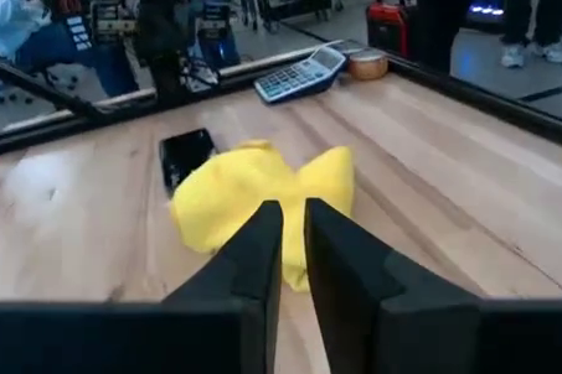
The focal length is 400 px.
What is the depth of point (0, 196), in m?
0.531
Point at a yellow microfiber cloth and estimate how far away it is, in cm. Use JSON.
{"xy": [245, 176], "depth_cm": 33.4}
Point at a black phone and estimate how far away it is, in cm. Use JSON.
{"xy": [187, 149], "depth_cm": 53.7}
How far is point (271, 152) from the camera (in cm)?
35.7
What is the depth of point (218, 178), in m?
0.339
